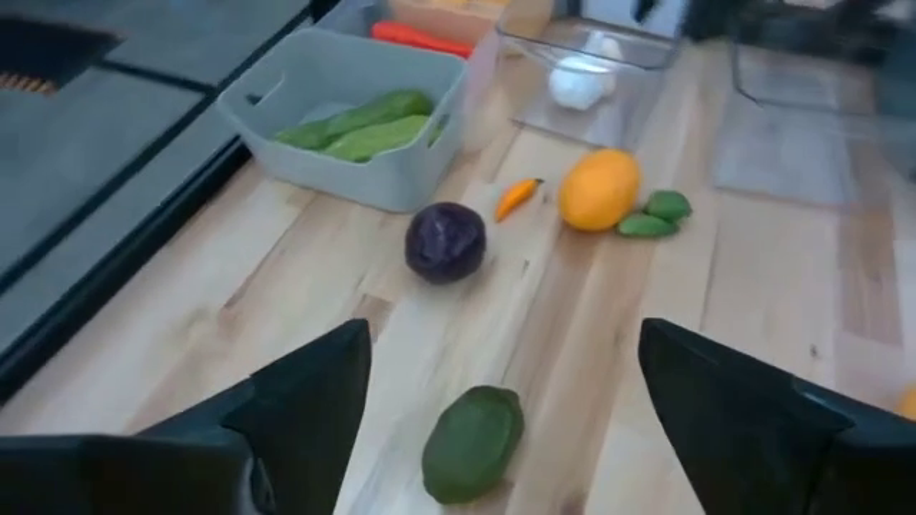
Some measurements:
Would the camera flash's light be stronger by the time it reached the small orange pepper at pixel 520,192 than at the dark green fruit at pixel 475,437? -> no
Imagine walking toward the camera from a point far beyond both objects along its line of sight. Which would you reach first, the dark green fruit at pixel 475,437 or the small orange pepper at pixel 520,192? -> the small orange pepper
